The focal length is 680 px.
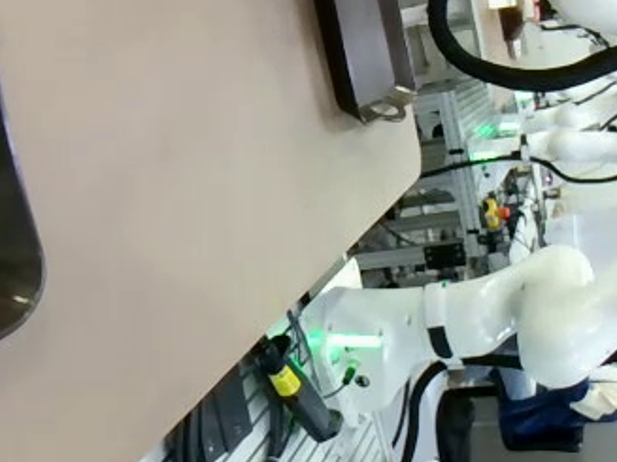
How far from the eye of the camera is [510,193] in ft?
9.508

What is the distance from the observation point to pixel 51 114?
1.282ft

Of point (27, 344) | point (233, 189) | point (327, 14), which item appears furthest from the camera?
point (327, 14)

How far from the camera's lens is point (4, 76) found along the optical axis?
34.8cm

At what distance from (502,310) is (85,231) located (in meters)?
0.709

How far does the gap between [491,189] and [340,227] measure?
219.7 centimetres

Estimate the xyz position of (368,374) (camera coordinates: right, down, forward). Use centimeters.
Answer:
(9.5, 22.6, 106.2)

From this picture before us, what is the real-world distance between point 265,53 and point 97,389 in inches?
15.15

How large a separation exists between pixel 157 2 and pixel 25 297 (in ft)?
0.911

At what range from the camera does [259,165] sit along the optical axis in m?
0.633

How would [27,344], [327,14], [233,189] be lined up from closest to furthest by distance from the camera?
[27,344], [233,189], [327,14]

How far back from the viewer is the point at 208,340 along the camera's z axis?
0.524 meters

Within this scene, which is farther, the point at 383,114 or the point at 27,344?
the point at 383,114

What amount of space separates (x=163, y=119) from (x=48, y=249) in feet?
0.519

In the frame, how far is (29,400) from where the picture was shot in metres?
0.353

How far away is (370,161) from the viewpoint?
3.069 feet

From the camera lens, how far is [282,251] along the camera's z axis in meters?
0.656

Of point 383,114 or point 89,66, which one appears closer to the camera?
point 89,66

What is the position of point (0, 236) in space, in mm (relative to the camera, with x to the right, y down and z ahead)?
(-151, 1, 314)

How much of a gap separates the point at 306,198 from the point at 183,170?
0.746 ft

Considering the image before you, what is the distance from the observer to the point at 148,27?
1.588 feet

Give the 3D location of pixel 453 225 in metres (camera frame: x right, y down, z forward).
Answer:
(0.645, -0.029, 3.001)

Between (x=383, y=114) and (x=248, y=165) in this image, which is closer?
(x=248, y=165)
